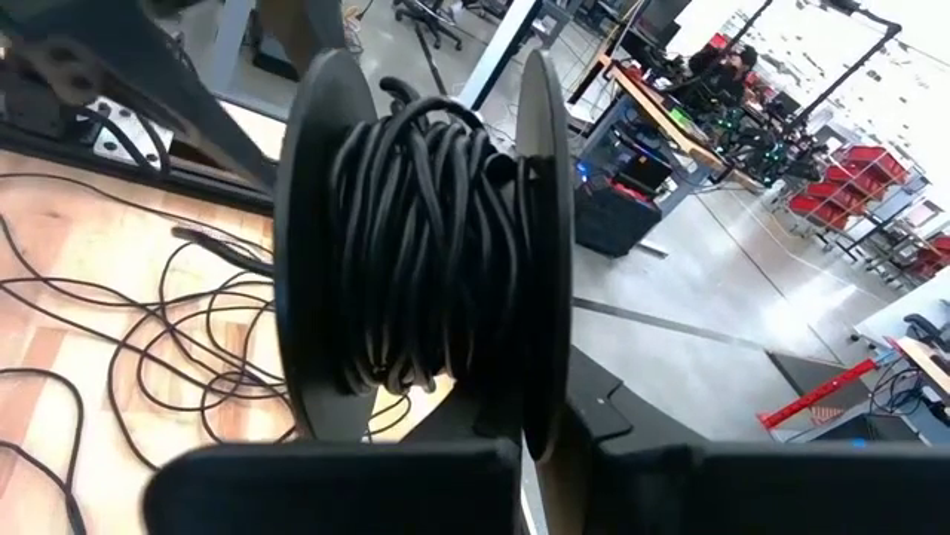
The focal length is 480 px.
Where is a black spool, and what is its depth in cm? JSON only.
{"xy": [331, 401], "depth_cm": 9.4}
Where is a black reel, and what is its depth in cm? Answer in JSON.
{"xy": [348, 355], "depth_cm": 9.5}
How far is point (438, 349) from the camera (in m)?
0.092
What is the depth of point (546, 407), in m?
0.073
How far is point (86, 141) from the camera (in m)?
0.398
